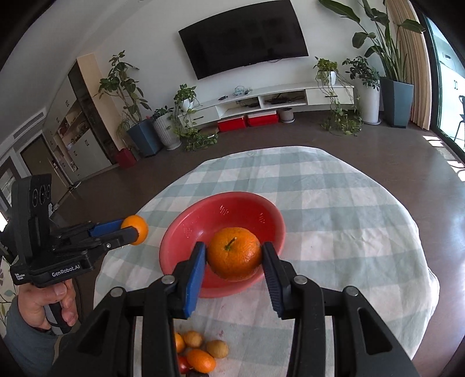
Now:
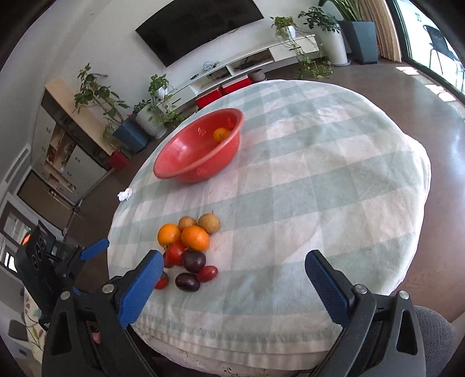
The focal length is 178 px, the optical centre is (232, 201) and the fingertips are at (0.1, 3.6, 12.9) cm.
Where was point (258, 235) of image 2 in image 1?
[265, 373]
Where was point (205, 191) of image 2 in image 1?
[217, 301]
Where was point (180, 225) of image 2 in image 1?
[185, 338]
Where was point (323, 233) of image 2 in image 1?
out of view
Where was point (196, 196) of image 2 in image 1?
[205, 301]
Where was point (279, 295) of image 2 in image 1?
out of view
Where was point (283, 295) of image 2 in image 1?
out of view
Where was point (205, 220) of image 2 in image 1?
[216, 350]
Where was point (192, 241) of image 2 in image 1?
[197, 364]
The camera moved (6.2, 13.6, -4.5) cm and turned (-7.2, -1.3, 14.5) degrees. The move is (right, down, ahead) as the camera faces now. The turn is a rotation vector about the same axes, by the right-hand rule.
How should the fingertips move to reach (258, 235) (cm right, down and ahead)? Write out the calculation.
In image 1: (265, 373)
Lens distortion: too large to triangulate
Depth ≈ 20.2 cm
Right of the camera = (x - centre x) · depth / focal length = (258 - 232) · 20.2 / 178 = 3.0 cm
Down from the camera = (y - centre y) · depth / focal length = (235 - 201) · 20.2 / 178 = 3.9 cm
Offset = (right, down, depth) - fingertips = (3.0, 3.9, 20.2) - (0.1, 3.6, 12.9) = (2.9, 0.3, 7.3) cm
Between the fingers? no
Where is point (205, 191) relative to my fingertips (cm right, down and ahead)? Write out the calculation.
In image 1: (217, 301)
Lens distortion: too large to triangulate
Depth ≈ 29.8 cm
Right of the camera = (x - centre x) · depth / focal length = (205 - 232) · 29.8 / 178 = -4.5 cm
Down from the camera = (y - centre y) · depth / focal length = (191 - 201) · 29.8 / 178 = -1.7 cm
Offset = (right, down, depth) - fingertips = (-4.5, -1.7, 29.8) - (0.1, 3.6, 12.9) = (-4.6, -5.3, 16.9) cm
Between the fingers? no
